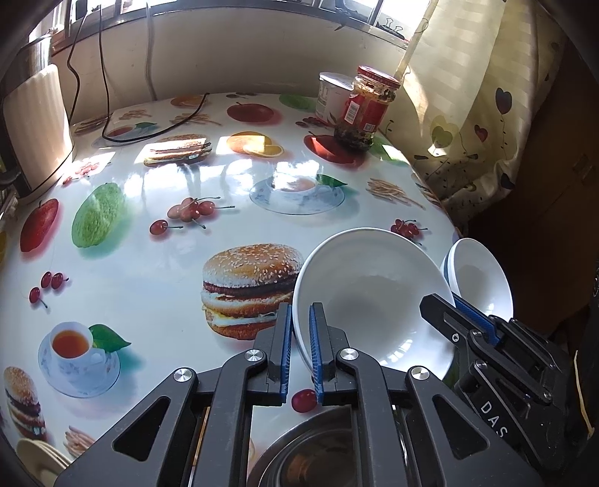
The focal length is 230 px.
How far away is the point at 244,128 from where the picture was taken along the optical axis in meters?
0.31

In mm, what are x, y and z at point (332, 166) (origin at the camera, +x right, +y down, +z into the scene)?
(47, -115, 297)

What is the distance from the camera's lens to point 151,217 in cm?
19.3

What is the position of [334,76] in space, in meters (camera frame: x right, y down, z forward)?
(0.065, -0.313, 0.323)

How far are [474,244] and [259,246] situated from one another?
0.22 m

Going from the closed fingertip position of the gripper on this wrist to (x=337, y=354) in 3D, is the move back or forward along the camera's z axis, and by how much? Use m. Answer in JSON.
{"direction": "back", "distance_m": 0.052}

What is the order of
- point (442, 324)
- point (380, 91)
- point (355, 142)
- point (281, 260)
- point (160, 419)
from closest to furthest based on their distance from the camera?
point (160, 419) → point (442, 324) → point (281, 260) → point (380, 91) → point (355, 142)

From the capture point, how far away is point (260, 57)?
350mm

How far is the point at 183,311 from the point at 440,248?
29.7 cm

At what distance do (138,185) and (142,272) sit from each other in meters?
0.11

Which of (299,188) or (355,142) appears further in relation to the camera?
(355,142)

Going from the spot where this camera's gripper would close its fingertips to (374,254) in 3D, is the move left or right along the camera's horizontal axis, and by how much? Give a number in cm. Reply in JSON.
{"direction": "right", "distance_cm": 5.2}

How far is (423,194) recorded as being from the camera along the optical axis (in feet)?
1.05

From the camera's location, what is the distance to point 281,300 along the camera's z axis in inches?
7.21

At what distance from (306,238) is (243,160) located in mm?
132

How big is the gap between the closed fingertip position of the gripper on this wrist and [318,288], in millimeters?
18

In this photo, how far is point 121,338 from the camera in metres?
0.13

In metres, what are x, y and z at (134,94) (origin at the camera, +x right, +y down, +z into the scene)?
(-0.353, -0.339, 0.314)

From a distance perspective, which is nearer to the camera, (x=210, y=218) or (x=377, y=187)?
(x=210, y=218)

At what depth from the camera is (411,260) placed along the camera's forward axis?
0.15 metres

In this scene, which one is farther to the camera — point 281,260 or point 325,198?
point 325,198

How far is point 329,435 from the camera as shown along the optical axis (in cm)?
11.2

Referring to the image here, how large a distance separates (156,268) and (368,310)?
0.566 ft

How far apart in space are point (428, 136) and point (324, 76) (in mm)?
260

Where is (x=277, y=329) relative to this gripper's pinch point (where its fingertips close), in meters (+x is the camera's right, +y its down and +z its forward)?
(-0.009, -0.001, -0.035)

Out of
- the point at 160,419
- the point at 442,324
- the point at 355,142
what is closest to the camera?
the point at 160,419

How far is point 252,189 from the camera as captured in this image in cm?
24.0
